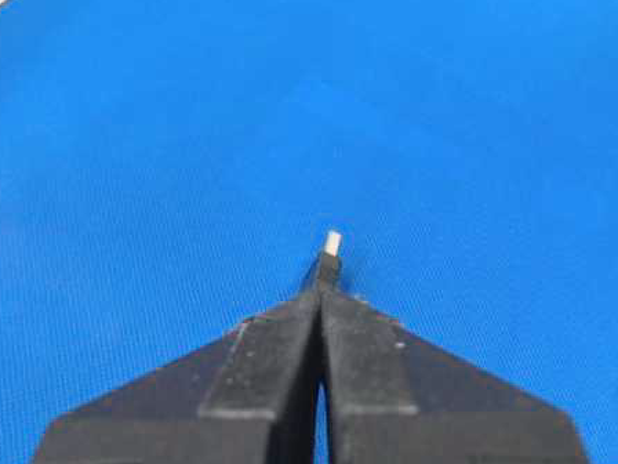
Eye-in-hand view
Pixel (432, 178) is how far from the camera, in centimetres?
32.6 cm
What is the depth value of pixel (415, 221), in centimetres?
31.0 cm
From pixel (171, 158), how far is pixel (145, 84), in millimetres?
36 mm
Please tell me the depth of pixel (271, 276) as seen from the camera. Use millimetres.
281 mm
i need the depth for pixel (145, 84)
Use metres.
0.324 m
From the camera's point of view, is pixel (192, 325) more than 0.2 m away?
yep
